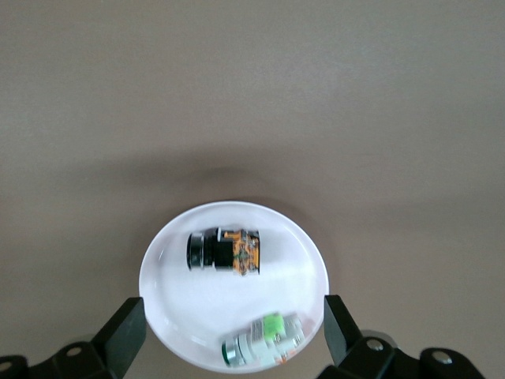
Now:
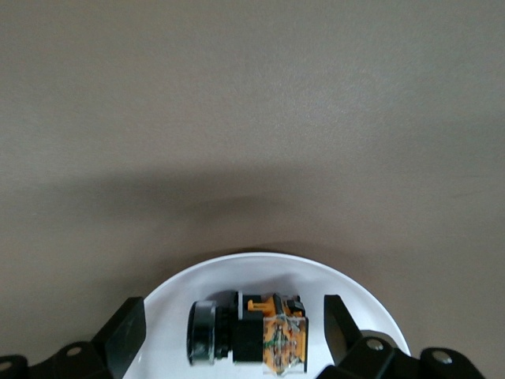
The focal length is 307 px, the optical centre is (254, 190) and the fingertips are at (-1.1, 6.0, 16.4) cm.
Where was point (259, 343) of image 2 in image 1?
[231, 256]
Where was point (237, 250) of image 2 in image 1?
[219, 201]
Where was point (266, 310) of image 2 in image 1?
[235, 237]
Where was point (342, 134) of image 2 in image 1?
[284, 127]
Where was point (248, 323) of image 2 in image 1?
[223, 243]
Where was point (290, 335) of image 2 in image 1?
[249, 251]
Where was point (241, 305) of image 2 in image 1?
[220, 234]
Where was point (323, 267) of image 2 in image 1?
[274, 212]
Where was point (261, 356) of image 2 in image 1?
[232, 263]
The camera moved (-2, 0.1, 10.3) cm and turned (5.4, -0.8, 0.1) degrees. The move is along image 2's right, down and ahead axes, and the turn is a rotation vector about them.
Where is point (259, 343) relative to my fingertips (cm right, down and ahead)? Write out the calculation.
Match in image 1: (231, 256)
Lens distortion: small
Corrected for the turn = (231, 256) rotated by (-5.4, 0.8, -0.1) degrees = (235, 287)
Disparity in y = 287 - 343 = -56 px
Pixels from centre = 287 - 190 = 97 px
Depth = (focal length * move down - pixels from centre * move ahead) / disparity = (307 * 0.1 - 97 * 10.3) / (-56) = (30.7 - 999.1) / (-56) = -968.4 / (-56) = 17.3 cm
Right of the camera = (x - centre x) * depth / focal length = (259 - 254) * 17.3 / 307 = 0.3 cm
Down from the camera = (y - centre y) * depth / focal length = (343 - 190) * 17.3 / 307 = 8.6 cm
From the fingertips = (right, down, depth) - fingertips = (0.3, 8.6, 17.3) - (-1.1, 6.0, 16.4) = (1.4, 2.6, 0.9) cm
Between the fingers? no
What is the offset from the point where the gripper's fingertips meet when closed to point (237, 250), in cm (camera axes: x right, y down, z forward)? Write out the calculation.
Match in image 1: (219, 201)
Lens distortion: small
Corrected for the turn = (219, 201) rotated by (-5.4, 0.8, -0.1) degrees = (223, 230)
Disparity in y = 230 - 250 = -20 px
Pixels from centre = 230 - 190 = 40 px
Depth = (focal length * move down - pixels from centre * move ahead) / disparity = (307 * 0.1 - 40 * 10.3) / (-20) = (30.7 - 412) / (-20) = -381.3 / (-20) = 19.1 cm
Right of the camera = (x - centre x) * depth / focal length = (237 - 254) * 19.1 / 307 = -1.1 cm
Down from the camera = (y - centre y) * depth / focal length = (250 - 190) * 19.1 / 307 = 3.7 cm
From the fingertips = (right, down, depth) - fingertips = (-1.1, 3.7, 19.1) - (-1.1, 6.0, 16.4) = (0.0, -2.3, 2.7) cm
Between the fingers? no
